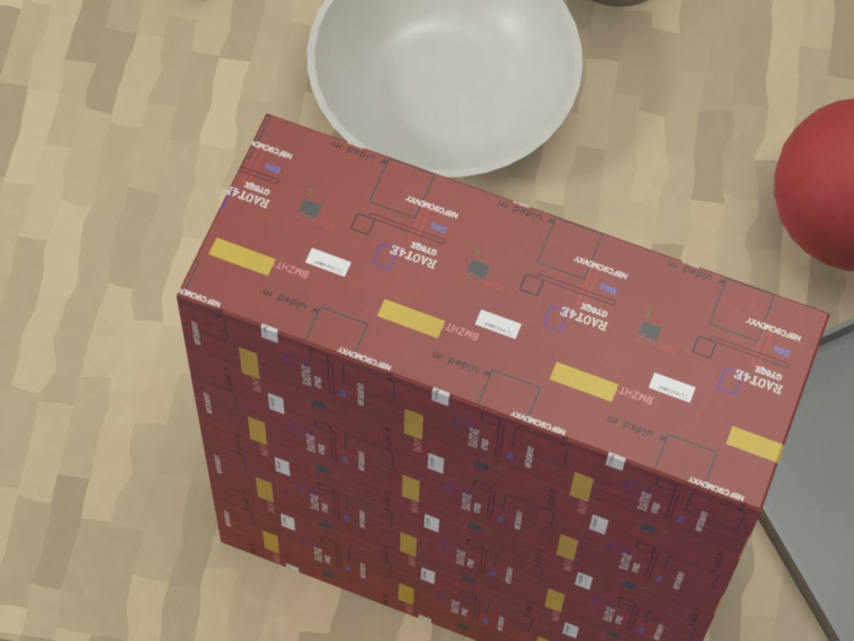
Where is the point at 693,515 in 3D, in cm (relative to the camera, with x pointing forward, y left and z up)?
(62.7, -7.5, -5.5)

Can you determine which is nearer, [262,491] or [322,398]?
[322,398]

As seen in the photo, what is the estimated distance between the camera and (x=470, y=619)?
2.574ft

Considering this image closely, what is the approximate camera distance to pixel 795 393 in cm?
62.1

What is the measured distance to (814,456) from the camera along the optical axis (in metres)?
0.835

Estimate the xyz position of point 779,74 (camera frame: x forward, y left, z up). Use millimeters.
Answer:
(909, -144, 100)

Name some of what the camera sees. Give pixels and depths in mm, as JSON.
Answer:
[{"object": "bowl", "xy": [445, 77], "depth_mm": 900}]

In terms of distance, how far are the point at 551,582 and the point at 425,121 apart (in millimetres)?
241

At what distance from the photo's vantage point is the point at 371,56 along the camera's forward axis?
902mm

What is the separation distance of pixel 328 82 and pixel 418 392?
28.2 centimetres

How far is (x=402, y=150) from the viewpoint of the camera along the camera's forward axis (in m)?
0.881

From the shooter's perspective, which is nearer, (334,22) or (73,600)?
(73,600)

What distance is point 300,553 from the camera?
0.793m

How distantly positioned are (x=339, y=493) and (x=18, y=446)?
166mm

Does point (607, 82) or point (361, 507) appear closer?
point (361, 507)

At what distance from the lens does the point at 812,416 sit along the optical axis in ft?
2.761

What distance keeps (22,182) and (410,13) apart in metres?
0.171

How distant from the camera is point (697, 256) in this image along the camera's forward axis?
2.864ft
